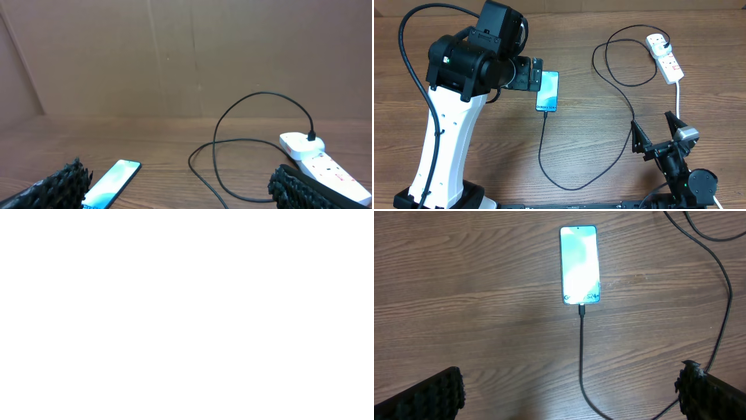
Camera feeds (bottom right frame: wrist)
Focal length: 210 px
How far must the fingertips go to be at the charger at (582,348), in centimeters?

Something like 34.7 cm.

